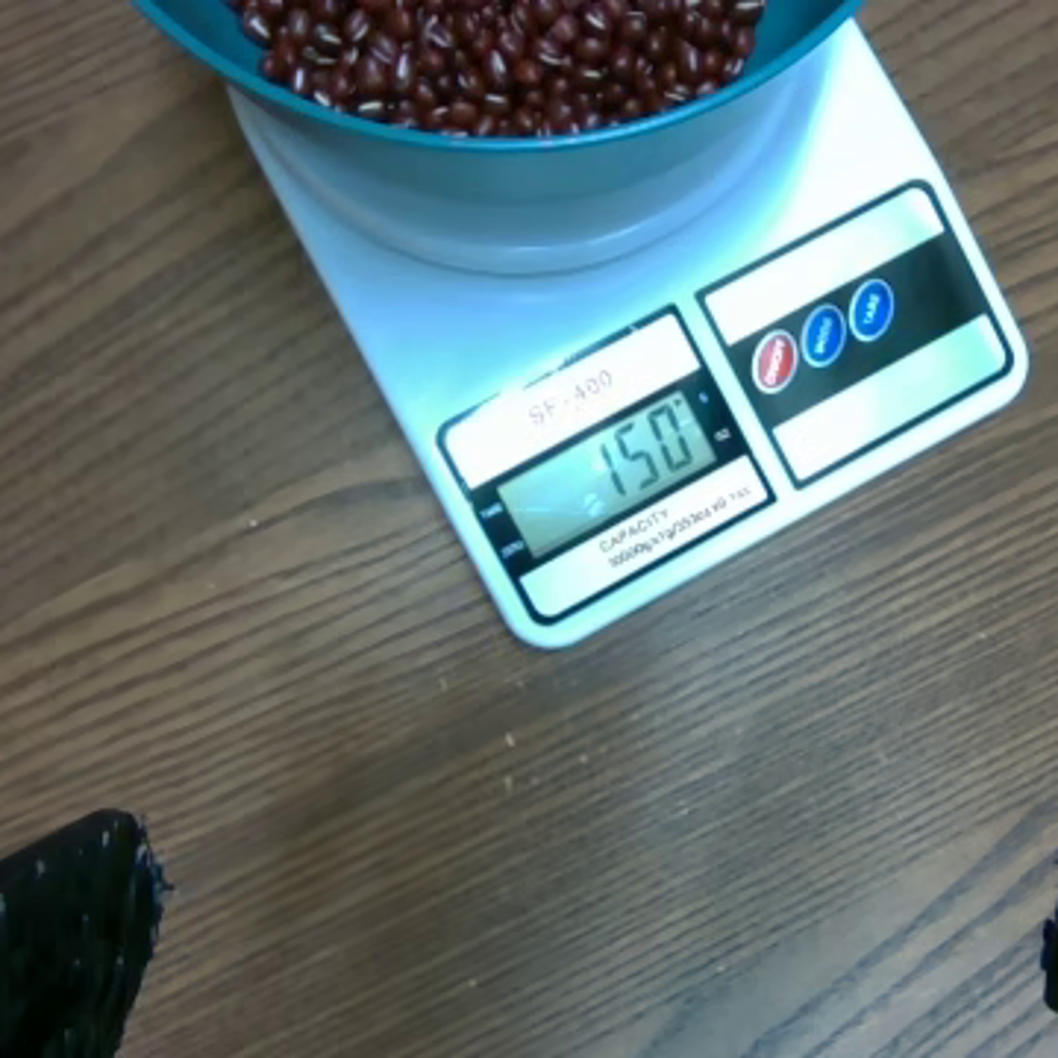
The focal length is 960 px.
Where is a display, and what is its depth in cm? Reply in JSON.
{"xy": [642, 454], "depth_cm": 23.7}
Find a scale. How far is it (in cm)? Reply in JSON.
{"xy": [668, 357], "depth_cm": 23.7}
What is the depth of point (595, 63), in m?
0.205
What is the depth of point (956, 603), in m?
0.256
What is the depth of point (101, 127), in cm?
25.5
